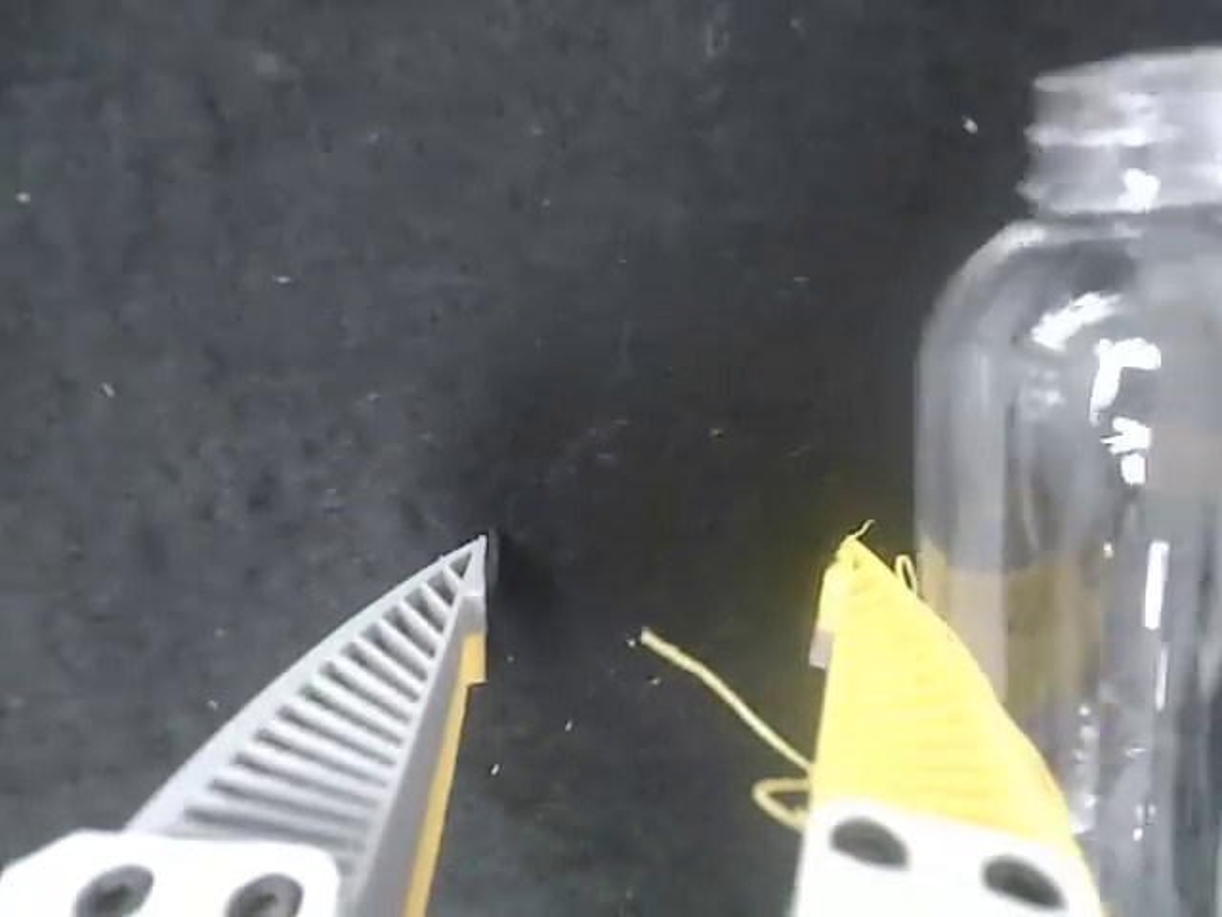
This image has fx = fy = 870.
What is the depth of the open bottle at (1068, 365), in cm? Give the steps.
Physical size ≈ 10.0 cm
Endpoints: (1068, 69), (1068, 793)
Size in the image = 793 − 69 = 724 px
Depth = focal length × physical size / size in the image = 870 × 10.0 / 724 = 12.0 cm
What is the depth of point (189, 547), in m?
0.133
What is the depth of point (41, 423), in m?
0.129
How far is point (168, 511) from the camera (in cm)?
13.2
